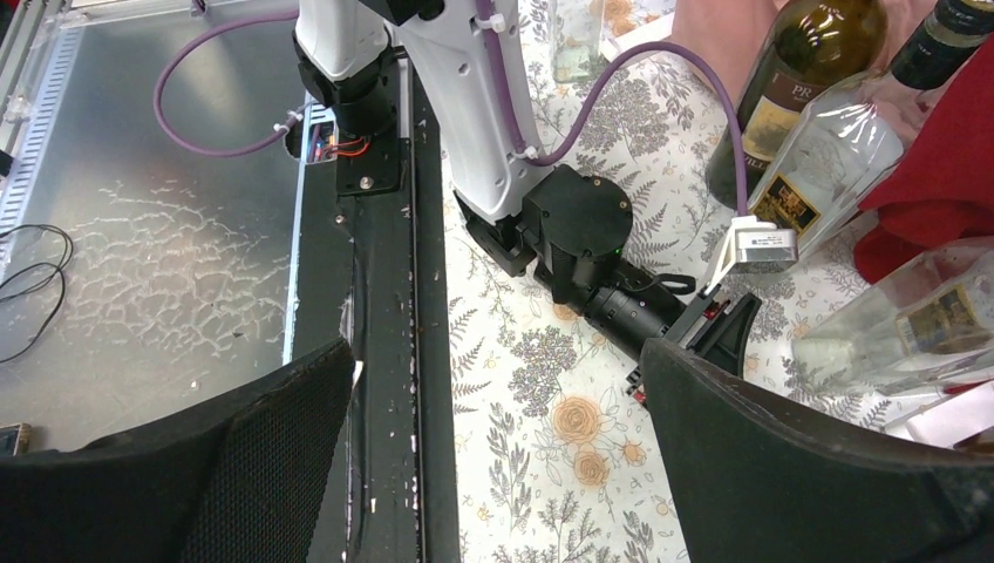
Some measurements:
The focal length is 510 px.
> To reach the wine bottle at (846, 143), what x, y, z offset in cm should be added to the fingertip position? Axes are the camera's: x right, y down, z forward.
21.4, -10.7, 16.1
